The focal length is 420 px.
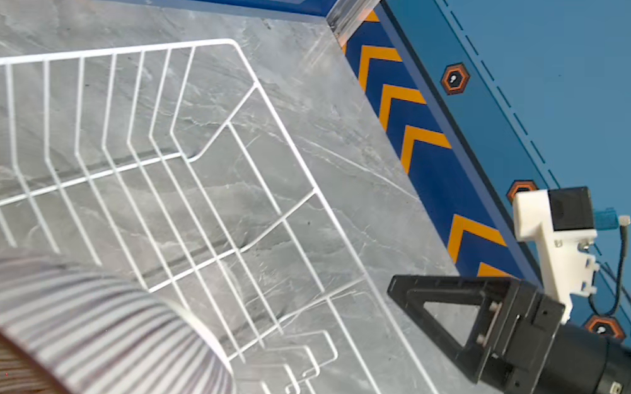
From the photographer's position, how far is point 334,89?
2.266 feet

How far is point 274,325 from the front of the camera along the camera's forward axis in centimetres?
42.9

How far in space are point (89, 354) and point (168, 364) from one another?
0.014m

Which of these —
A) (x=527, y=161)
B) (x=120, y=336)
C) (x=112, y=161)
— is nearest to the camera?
(x=120, y=336)

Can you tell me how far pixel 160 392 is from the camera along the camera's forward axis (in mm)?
61

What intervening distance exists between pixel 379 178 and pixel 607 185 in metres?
0.285

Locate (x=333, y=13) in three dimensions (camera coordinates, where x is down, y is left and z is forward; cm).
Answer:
(-31.2, -2.6, 80.9)

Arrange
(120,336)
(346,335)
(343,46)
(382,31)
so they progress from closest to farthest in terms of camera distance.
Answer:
(120,336), (346,335), (382,31), (343,46)

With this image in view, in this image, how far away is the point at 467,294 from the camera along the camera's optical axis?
288 millimetres

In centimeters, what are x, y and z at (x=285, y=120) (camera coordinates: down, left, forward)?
(-9.6, 4.4, 58.8)

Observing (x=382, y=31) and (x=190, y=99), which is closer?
(x=190, y=99)

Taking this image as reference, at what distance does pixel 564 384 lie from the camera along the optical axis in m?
0.285

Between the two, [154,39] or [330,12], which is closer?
[154,39]

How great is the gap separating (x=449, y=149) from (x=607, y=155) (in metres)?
0.208

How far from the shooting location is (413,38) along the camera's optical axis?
748 mm

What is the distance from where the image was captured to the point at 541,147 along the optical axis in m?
0.638

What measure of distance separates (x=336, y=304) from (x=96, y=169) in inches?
11.58

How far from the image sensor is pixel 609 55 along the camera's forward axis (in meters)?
0.576

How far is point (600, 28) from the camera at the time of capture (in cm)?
57.9

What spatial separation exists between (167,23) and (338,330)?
41.4 cm

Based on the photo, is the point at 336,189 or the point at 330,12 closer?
the point at 336,189

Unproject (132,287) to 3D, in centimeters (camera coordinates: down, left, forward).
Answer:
(1.7, 3.6, 7.9)

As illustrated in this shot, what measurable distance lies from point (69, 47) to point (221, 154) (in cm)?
19.2
